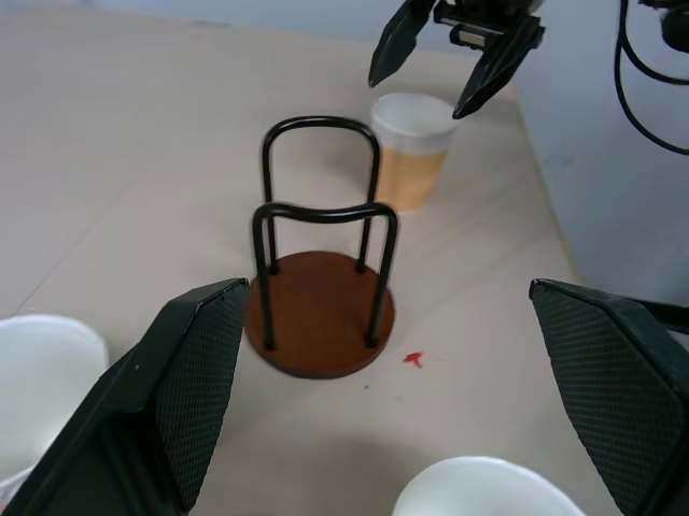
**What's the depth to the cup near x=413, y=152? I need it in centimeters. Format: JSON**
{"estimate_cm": 33.1}

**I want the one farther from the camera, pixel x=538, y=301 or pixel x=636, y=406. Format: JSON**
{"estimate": "pixel x=538, y=301"}

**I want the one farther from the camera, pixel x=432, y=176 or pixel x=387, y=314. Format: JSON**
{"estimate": "pixel x=432, y=176"}

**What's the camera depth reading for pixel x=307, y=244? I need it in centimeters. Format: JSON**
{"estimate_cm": 34.0}

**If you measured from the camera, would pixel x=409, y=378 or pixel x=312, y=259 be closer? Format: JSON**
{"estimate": "pixel x=409, y=378"}

